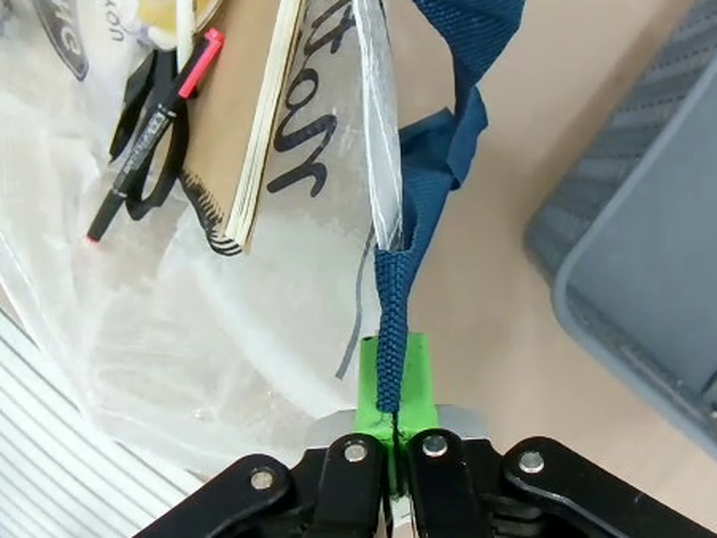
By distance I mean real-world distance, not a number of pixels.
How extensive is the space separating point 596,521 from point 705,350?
0.997 ft

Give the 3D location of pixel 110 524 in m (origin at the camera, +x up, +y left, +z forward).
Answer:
(-0.291, 0.281, 0.575)

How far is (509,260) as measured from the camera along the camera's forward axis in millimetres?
347

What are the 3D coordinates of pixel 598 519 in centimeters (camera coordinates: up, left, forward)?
(-4.1, -3.9, 8.3)

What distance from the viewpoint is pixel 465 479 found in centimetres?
9.5

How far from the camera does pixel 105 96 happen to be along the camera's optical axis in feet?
1.10

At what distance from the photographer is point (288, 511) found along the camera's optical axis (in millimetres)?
97

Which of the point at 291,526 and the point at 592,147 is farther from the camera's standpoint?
the point at 592,147

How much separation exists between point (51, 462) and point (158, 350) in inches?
12.94

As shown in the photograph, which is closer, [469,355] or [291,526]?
[291,526]

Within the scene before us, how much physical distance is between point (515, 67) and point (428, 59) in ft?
0.18

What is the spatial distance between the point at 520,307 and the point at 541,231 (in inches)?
2.31

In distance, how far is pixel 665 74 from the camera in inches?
10.48

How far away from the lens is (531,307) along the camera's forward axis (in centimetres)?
34.7

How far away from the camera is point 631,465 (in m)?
0.34

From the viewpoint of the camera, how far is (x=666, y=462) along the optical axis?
337mm

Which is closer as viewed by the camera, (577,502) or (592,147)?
(577,502)

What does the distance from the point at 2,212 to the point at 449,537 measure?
367 mm

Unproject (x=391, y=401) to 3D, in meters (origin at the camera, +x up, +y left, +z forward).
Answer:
(-0.029, -0.007, 0.123)

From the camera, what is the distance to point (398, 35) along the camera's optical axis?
34.3 cm

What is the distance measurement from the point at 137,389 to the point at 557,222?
295mm
